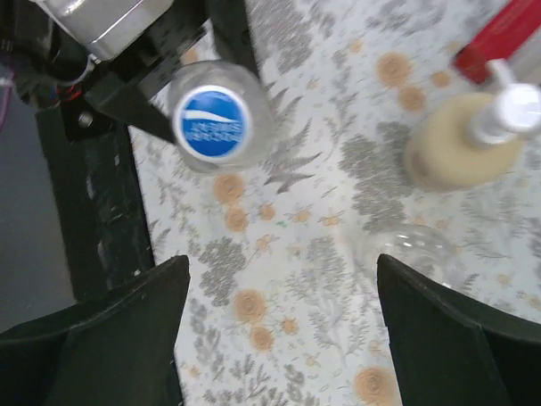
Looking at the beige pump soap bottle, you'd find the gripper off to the left in this shot.
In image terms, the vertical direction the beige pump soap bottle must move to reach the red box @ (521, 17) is up.
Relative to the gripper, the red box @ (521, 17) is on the right.
